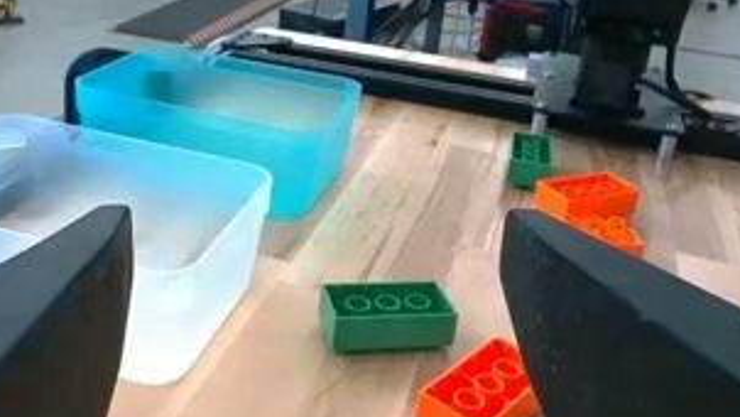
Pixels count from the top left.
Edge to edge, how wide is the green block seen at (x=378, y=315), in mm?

34

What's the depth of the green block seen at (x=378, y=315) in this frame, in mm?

394

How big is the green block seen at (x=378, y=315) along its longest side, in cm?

6.6

